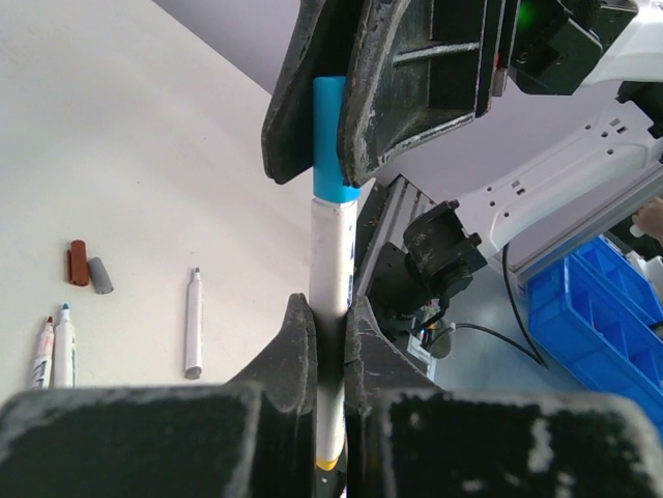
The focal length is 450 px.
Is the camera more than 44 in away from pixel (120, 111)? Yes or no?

No

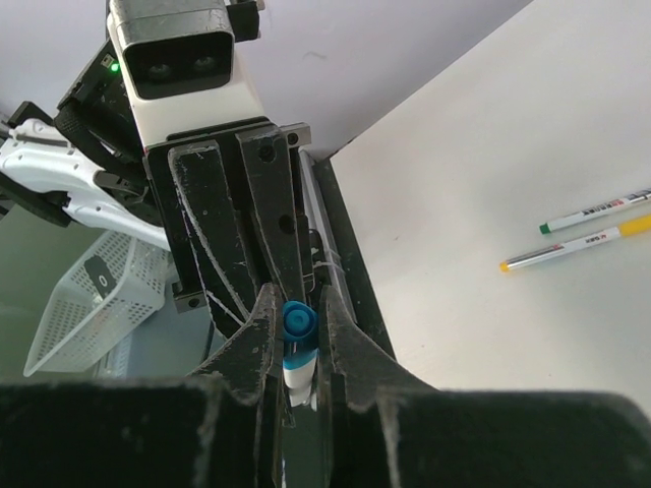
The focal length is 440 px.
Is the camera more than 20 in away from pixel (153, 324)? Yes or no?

Yes

